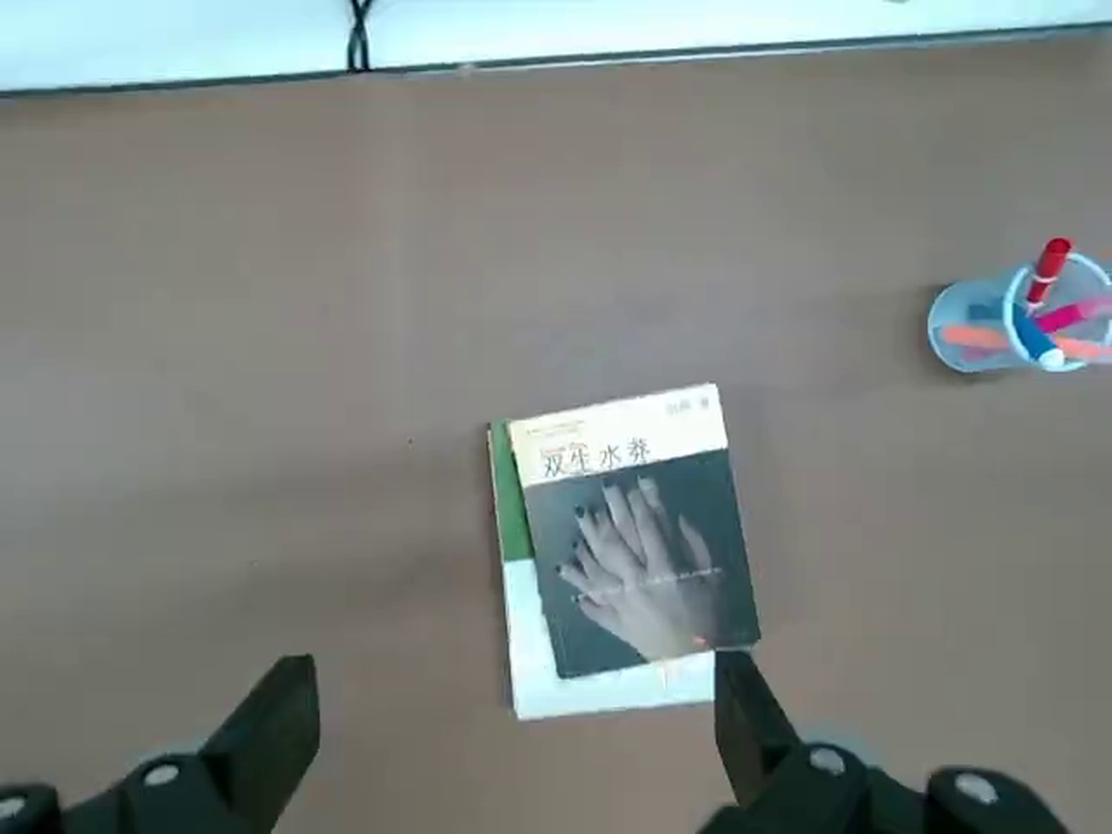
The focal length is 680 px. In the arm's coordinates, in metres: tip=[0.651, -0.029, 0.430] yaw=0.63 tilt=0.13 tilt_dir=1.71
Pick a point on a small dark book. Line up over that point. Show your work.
Small dark book: pixel (633, 537)
Going straight down, the gripper lands at: (520, 488)
Gap right in the picture ≈ 0.088 m
Gap up in the picture ≈ -0.039 m
Picture right, in the arm's axes = (cos(yaw), sin(yaw)) = (cos(0.63), sin(0.63)) = (0.808, 0.589)
Picture up, in the arm's axes = (-sin(yaw), cos(yaw)) = (-0.589, 0.808)
Move = gap right × picture right + gap up × picture up = 0.088 × (0.808, 0.589) + (-0.039) × (-0.589, 0.808) = (0.094, 0.020) m
Goal = tip + move = (0.651, -0.029) + (0.094, 0.020) = (0.745, -0.009) m
Distance to move = √(0.094² + 0.020²) = 0.096 m
Lined up to begin with (within 0.02 m)? 0.096 ≥ 0.02, so no
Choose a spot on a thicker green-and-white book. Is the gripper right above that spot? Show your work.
Thicker green-and-white book: pixel (515, 584)
Going straight down, the gripper lands at: (520, 488)
Gap right in the picture ≈ -0.005 m
Gap up in the picture ≈ -0.078 m
Picture right, in the arm's axes = (cos(yaw), sin(yaw)) = (cos(0.63), sin(0.63)) = (0.808, 0.589)
Picture up, in the arm's axes = (-sin(yaw), cos(yaw)) = (-0.589, 0.808)
Move = gap right × picture right + gap up × picture up = -0.005 × (0.808, 0.589) + (-0.078) × (-0.589, 0.808) = (0.042, -0.066) m
Goal = tip + move = (0.651, -0.029) + (0.042, -0.066) = (0.693, -0.095) m
Distance to move = √(0.042² + (-0.066)²) = 0.078 m
Lined up (within 0.02 m)? 0.078 ≥ 0.02, so no
